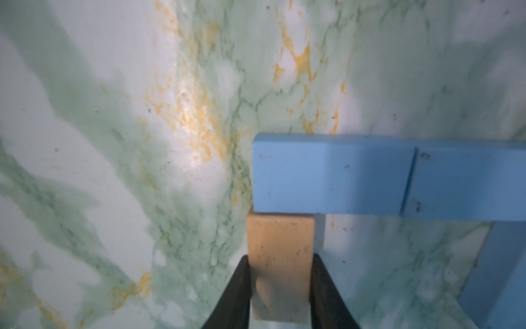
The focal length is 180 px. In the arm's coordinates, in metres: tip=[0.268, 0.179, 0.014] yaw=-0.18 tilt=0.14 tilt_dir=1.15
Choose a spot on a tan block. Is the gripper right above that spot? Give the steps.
Tan block: at (280, 250)
Going straight down, the gripper lands at: (274, 265)
Offset right in the image ≈ 0.003 m
Offset up in the image ≈ 0.017 m
Image right, in the arm's axes = (cos(yaw), sin(yaw)) = (cos(-0.18), sin(-0.18)) = (0.984, -0.179)
Image up, in the arm's axes = (-sin(yaw), cos(yaw)) = (0.179, 0.984)
Move = offset right × image right + offset up × image up = 0.003 × (0.984, -0.179) + 0.017 × (0.179, 0.984) = (0.006, 0.016) m
New position = tip + move = (0.268, 0.179) + (0.006, 0.016) = (0.274, 0.195) m
Length of the move = √(0.006² + 0.016²) = 0.017 m
Lined up (within 0.02 m)? 0.017 < 0.02, so yes
